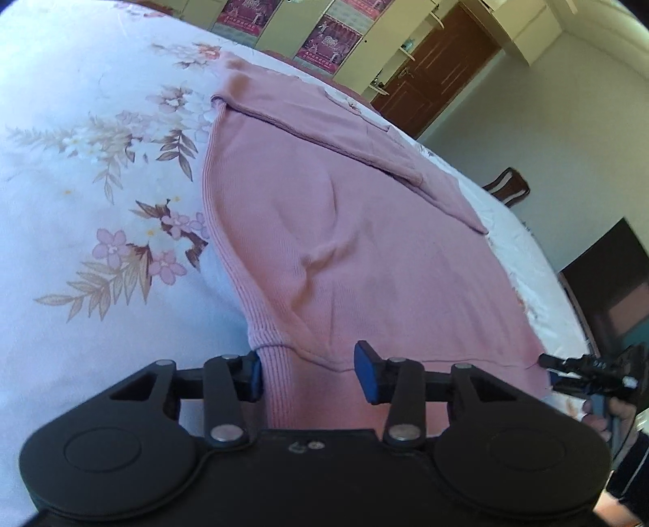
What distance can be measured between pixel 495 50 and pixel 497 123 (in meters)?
1.045

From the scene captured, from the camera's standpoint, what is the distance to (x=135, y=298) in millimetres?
120

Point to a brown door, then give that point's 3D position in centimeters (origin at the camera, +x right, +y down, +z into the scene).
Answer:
(430, 69), at (123.0, -223.4, 253.7)

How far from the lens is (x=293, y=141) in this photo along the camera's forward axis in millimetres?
289

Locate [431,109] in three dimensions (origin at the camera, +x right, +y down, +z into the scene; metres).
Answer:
(1.342, -1.951, 2.971)

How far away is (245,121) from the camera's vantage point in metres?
0.263

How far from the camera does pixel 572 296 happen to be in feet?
4.982

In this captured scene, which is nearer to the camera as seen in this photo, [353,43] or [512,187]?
[353,43]

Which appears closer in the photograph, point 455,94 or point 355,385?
point 355,385

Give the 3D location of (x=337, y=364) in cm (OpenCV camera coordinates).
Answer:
(1.2, 4.9, 16.3)

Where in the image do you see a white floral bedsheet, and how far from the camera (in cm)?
(81, 162), 13.5 cm

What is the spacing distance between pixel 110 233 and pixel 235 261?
0.070 meters

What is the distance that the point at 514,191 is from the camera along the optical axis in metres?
2.215

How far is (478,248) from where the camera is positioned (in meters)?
0.439

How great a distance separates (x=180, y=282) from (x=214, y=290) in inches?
0.71

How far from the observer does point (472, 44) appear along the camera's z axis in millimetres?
2239

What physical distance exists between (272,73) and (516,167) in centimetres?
275.5

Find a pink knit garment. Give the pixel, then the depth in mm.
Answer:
[345, 243], 232 mm

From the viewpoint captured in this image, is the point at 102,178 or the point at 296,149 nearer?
the point at 102,178

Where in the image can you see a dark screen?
[609,276]

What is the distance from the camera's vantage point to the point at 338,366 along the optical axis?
0.534 ft
